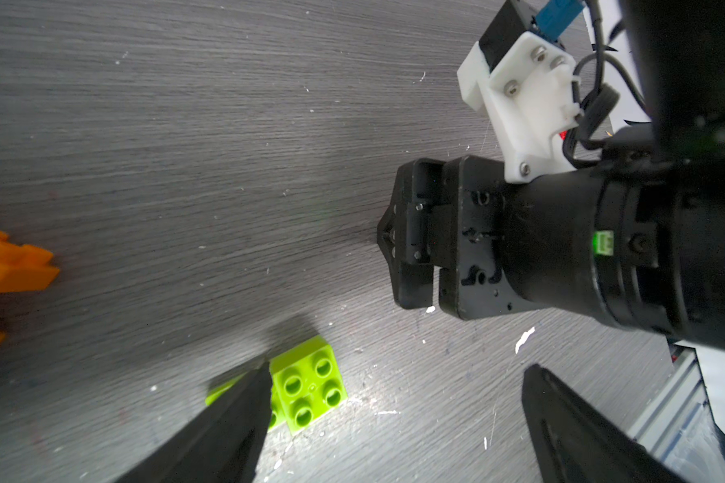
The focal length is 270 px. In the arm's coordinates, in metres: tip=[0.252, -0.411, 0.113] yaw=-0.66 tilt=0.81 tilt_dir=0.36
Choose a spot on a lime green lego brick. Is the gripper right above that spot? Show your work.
Lime green lego brick: pixel (309, 387)
Going straight down, the gripper lands at: (334, 350)
Error right in the picture ≈ -0.013 m
Error up in the picture ≈ -0.016 m
Picture right, in the arm's axes = (cos(yaw), sin(yaw)) = (cos(-0.66), sin(-0.66)) = (0.790, -0.613)
Picture up, in the arm's axes = (-sin(yaw), cos(yaw)) = (0.613, 0.790)
Move = error right * picture right + error up * picture up = -0.013 * (0.790, -0.613) + (-0.016) * (0.613, 0.790) = (-0.020, -0.005) m
Goal = tip + move = (0.252, -0.411) + (-0.020, -0.005) = (0.232, -0.416) m
Distance to move = sqrt((-0.020)^2 + (-0.005)^2) = 0.021 m
Lined up (within 0.02 m)? 0.021 >= 0.02, so no
